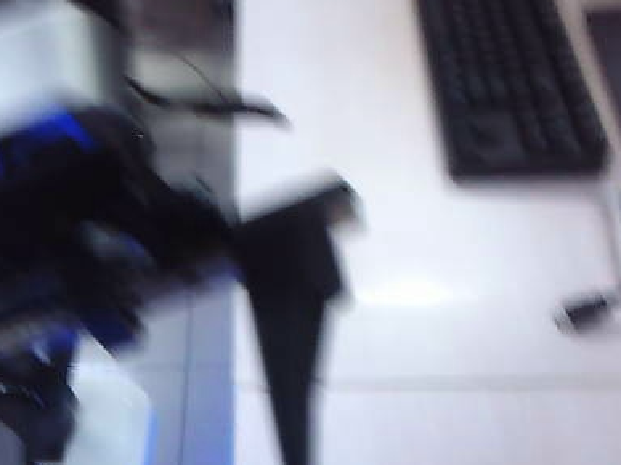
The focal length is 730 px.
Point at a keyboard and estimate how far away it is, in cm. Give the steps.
Position in the image: (515, 106)
Endpoints: (432, 73), (570, 47)
Size in pixels = sqrt((570 - 432)^2 + (73 - 47)^2) = 140 px
Real size ≈ 14.2 cm
Distance = focal length * real size / size in pixels = 730 * 14.2 / 140 = 74.0 cm
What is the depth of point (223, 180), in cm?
71.0
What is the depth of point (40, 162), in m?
0.184
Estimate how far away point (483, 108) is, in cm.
70.2
